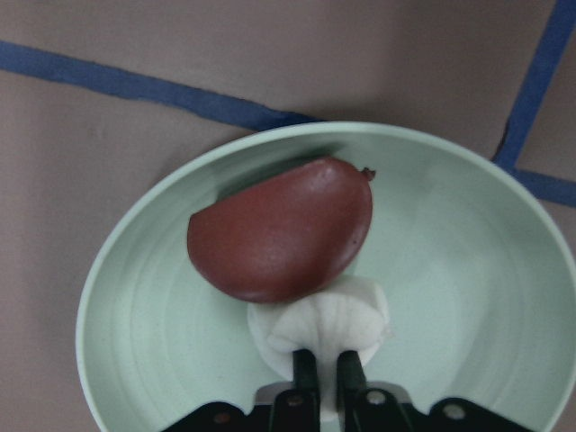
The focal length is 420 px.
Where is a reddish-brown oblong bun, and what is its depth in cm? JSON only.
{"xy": [271, 243], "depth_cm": 13.6}
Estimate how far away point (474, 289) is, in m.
0.177
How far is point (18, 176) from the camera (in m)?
0.165
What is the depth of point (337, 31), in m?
0.147
